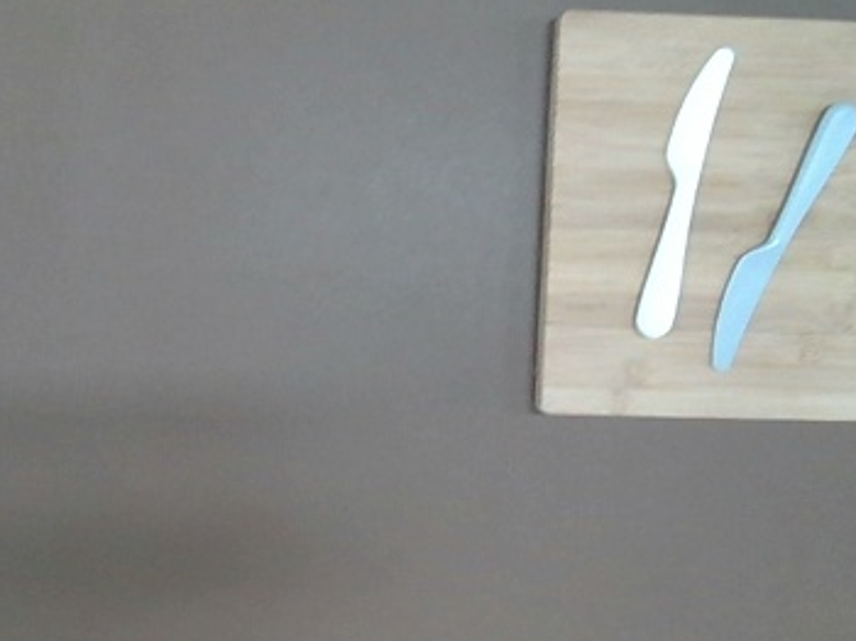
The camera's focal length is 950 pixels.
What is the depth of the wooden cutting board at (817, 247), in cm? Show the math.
Real size ~ 23.7 cm
Opposite edges: (812, 416), (826, 23)
Size in pixels = sqrt((826 - 812)**2 + (416 - 23)**2) = 393 px
Distance from the camera = focal length * real size / size in pixels = 950 * 23.7 / 393 = 57.3 cm
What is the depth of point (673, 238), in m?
0.570
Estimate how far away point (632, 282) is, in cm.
57.5
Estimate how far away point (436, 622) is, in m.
0.604
